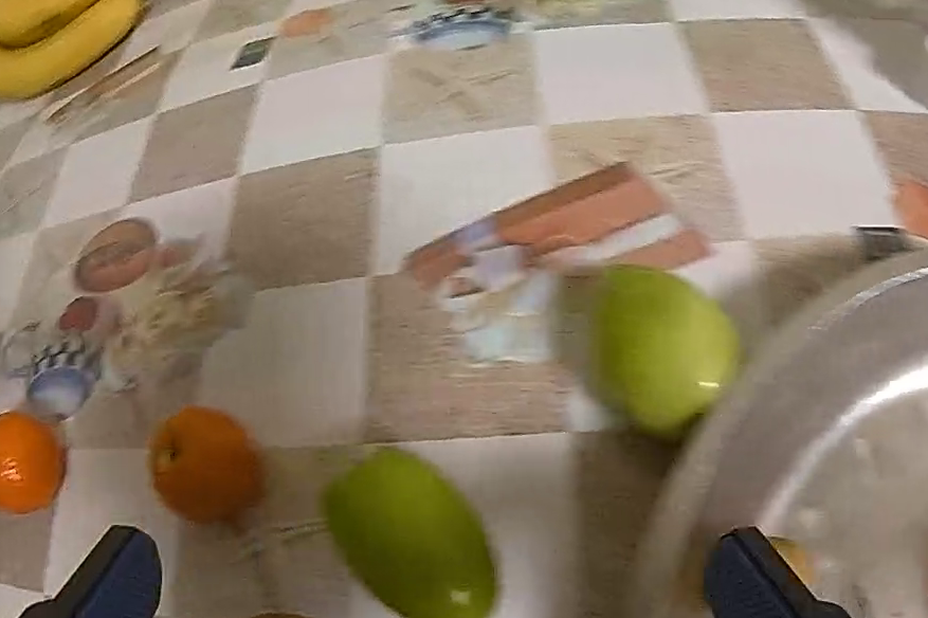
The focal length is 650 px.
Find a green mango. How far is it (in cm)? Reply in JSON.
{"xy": [410, 541], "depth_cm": 15.3}
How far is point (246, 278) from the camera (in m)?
0.244
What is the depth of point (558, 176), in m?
0.227
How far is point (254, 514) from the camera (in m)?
0.202
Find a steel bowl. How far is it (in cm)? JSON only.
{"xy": [910, 382], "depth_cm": 15.7}
